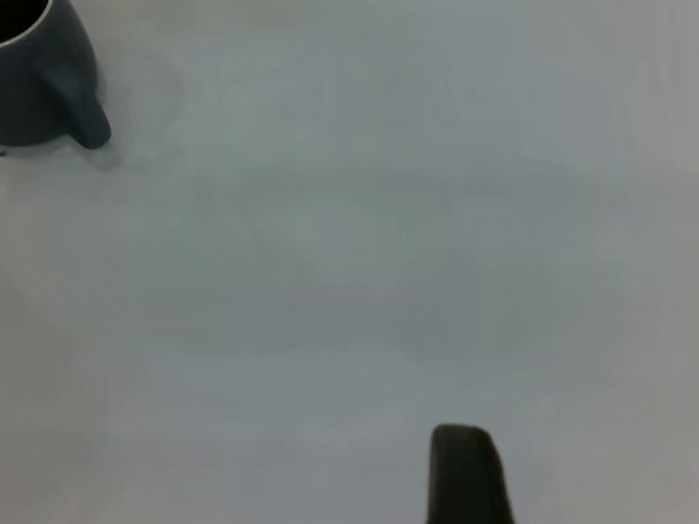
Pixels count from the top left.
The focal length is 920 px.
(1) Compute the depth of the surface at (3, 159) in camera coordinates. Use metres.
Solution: 0.545 metres.
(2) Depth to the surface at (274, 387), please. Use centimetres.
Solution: 48.6 centimetres.
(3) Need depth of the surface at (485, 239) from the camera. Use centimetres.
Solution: 53.4 centimetres.
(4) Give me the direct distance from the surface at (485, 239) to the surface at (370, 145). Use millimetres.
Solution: 92 millimetres.
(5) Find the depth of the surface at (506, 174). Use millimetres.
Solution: 556 millimetres.
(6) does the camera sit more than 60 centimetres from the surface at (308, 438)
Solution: No.
